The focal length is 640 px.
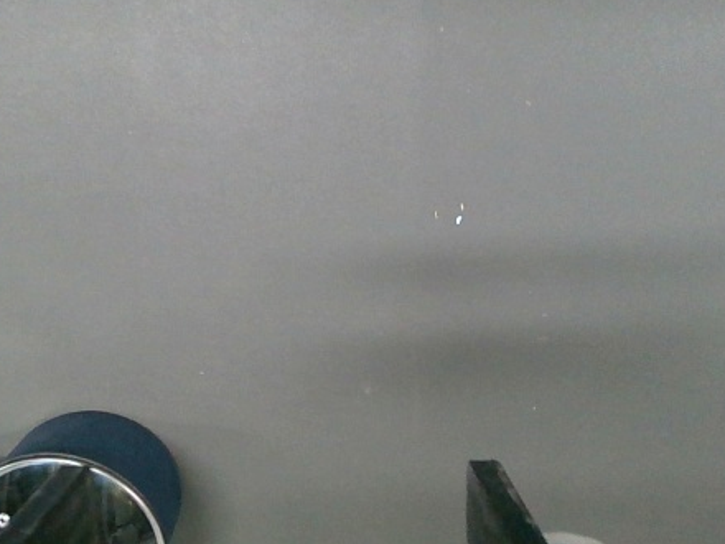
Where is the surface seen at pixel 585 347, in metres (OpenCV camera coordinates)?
(0.191, 0.064, 0.560)

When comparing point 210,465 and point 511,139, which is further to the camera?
point 210,465

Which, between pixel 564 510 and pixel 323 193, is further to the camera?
pixel 564 510

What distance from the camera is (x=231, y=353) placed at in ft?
1.793

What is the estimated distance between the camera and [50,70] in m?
0.480

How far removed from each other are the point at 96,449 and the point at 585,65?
0.489 meters

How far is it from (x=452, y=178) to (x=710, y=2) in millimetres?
232

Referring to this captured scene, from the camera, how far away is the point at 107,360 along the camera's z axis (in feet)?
1.780

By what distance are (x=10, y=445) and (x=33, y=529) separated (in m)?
0.520

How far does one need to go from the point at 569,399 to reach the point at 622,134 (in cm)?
22.9

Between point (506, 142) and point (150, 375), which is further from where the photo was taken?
point (150, 375)

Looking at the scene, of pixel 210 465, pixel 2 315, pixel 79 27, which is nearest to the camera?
pixel 79 27

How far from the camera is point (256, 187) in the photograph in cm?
51.1

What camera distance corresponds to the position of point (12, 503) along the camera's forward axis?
1.564ft

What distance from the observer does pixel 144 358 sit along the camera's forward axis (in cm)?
54.4

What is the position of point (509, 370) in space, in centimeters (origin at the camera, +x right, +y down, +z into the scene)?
(12.7, 8.5, 56.2)

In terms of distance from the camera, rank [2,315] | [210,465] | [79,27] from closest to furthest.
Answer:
[79,27]
[2,315]
[210,465]

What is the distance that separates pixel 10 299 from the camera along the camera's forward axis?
20.65 inches

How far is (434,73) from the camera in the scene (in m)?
0.496

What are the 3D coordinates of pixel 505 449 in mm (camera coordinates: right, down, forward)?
(127, 158, 582)

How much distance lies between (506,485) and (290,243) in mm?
401

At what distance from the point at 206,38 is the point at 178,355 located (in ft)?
0.860

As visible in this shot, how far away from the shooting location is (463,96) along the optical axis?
1.644 ft
